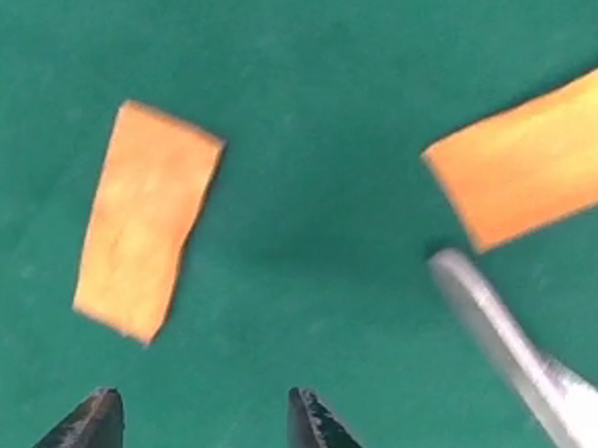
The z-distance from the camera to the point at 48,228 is 19.3 cm.
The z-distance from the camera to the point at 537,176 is 15.8 cm.
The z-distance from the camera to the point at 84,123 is 18.0 cm.
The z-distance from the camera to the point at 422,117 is 16.0 cm.
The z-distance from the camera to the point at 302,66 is 16.3 cm.
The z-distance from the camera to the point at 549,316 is 16.9 cm.
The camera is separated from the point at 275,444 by 20.1 cm.
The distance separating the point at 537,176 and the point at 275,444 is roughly 9.4 cm.
